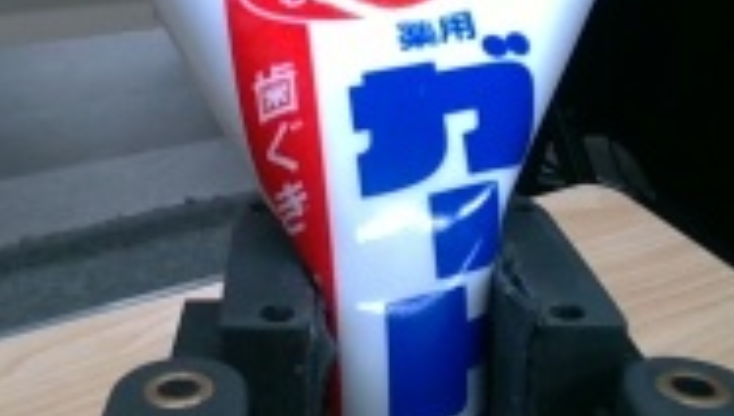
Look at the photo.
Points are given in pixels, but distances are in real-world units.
The estimated distance from point [567, 17] to point [21, 366] is 367 millimeters.
Point [68, 64] appears at a camera distance of 1896 millimeters.
Point [21, 366] appears at a camera distance of 392 millimeters.
Compared with point [406, 370], point [170, 229] is farther from the lens by 1353 millimeters.
The distance between the lens and point [190, 366] is 72 millimeters.
The range from the camera to point [45, 237] is 1363 millimeters.
A straight line from point [190, 366] to point [45, 237] would be 1391 millimeters long.
